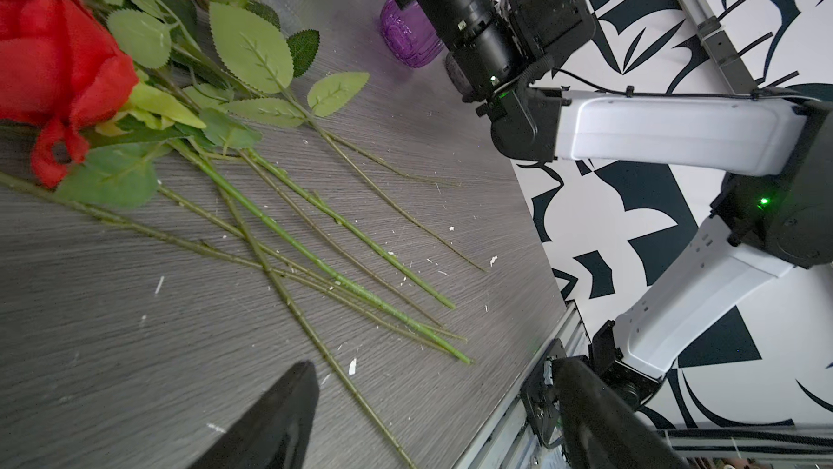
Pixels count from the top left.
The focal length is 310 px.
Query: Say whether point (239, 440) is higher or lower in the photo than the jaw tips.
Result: In the photo, point (239, 440) appears lower than the jaw tips.
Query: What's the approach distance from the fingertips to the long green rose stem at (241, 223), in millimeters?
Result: About 128 mm.
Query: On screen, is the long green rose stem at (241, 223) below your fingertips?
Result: No.
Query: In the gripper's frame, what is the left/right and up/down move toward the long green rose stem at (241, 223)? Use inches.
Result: Move the gripper 5.2 in left and 0.8 in down.
